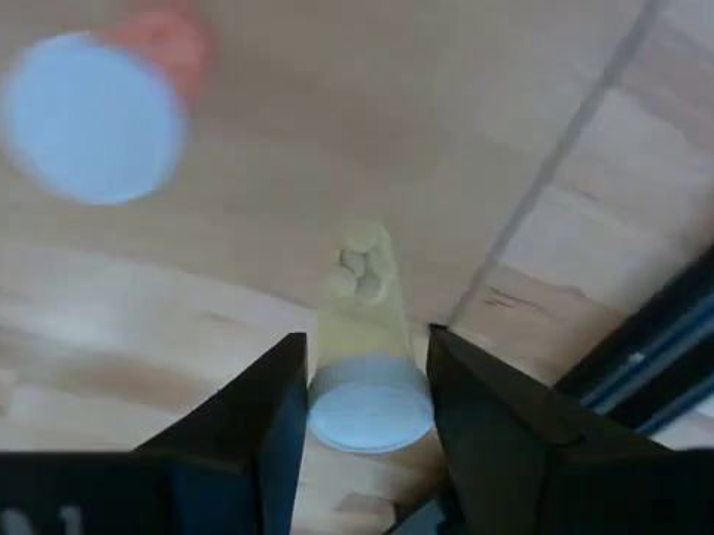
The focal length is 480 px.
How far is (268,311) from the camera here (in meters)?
0.246

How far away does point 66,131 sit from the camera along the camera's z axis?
7.6 centimetres

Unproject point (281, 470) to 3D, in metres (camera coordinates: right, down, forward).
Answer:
(-0.012, 0.033, 0.078)

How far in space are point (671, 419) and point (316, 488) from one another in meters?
0.240

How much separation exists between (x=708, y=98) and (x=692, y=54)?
2.2 centimetres

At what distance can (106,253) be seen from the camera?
215 millimetres

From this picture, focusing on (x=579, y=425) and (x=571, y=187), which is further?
(x=571, y=187)

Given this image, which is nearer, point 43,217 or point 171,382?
point 43,217

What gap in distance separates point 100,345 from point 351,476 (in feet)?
0.665

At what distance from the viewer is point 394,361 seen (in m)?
0.097

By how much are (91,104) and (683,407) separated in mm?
347

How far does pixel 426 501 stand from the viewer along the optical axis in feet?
1.178

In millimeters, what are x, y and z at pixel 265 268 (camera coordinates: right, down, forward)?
(-44, 0, 229)

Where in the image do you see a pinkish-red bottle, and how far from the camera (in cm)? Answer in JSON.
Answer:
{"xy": [97, 110], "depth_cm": 7.4}

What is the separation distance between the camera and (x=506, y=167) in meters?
0.209

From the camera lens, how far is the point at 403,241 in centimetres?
22.8

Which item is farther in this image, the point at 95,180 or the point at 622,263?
the point at 622,263

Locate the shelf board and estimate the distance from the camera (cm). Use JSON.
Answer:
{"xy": [214, 311], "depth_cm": 24.3}

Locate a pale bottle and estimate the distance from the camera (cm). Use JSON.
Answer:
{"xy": [362, 297], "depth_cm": 10.6}

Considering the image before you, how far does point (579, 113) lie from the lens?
0.198 meters
